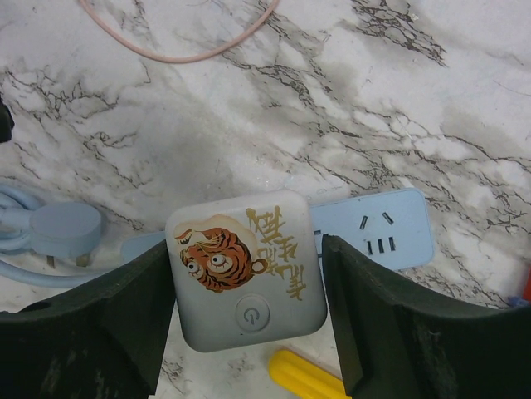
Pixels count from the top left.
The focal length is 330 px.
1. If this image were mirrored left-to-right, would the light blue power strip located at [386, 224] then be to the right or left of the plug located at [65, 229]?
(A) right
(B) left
B
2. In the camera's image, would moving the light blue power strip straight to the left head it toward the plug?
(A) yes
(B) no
A
